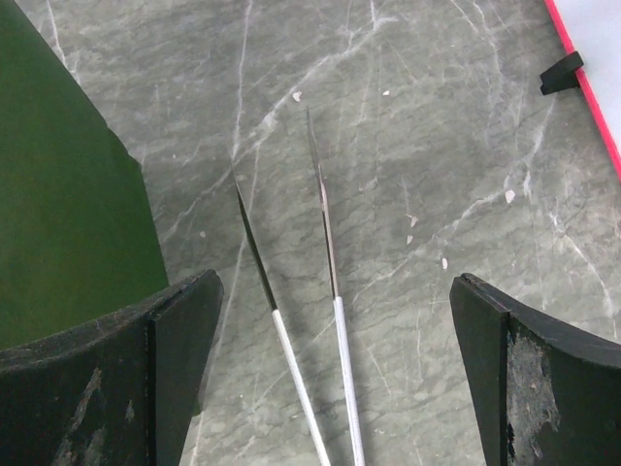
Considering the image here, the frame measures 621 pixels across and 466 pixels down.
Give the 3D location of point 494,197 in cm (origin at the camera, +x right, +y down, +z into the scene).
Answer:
(14.3, -2.8, 31.5)

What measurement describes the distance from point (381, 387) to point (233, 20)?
345 mm

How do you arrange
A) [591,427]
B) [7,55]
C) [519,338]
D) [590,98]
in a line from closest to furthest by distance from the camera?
[591,427], [519,338], [7,55], [590,98]

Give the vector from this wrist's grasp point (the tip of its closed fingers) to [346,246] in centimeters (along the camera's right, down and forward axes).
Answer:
(1.9, -0.8, 17.2)

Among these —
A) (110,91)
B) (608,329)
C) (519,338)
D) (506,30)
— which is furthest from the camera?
(110,91)

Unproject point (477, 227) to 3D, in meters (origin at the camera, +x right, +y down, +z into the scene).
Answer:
(0.128, -0.004, 0.310)

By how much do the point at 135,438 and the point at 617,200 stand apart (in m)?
0.348

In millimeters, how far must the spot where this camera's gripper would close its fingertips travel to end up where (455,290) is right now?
42

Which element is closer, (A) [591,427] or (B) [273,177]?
(A) [591,427]

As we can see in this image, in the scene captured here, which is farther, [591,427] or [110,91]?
[110,91]

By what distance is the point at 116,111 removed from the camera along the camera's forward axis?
15.16 inches

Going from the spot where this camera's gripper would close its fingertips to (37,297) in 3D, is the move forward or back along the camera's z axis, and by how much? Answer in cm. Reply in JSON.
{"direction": "forward", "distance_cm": 2.8}

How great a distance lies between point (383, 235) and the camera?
1.048ft

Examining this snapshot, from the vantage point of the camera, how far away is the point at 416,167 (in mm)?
331

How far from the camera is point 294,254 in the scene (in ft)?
1.067

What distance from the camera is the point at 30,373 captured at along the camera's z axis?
69 millimetres

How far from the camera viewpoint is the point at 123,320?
4.14 inches

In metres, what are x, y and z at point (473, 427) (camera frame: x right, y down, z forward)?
(0.109, 0.131, 0.273)

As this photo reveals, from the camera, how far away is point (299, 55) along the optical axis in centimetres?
37.6

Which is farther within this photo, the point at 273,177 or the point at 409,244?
the point at 273,177

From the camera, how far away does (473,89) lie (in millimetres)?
343

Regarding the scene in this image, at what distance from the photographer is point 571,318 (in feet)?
0.924

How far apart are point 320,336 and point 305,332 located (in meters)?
0.012

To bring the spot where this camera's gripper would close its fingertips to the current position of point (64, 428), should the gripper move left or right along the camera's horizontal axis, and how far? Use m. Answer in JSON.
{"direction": "left", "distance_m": 0.050}

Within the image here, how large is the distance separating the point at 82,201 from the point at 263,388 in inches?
6.63

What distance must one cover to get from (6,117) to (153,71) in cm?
24.1

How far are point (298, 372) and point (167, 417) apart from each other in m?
0.188
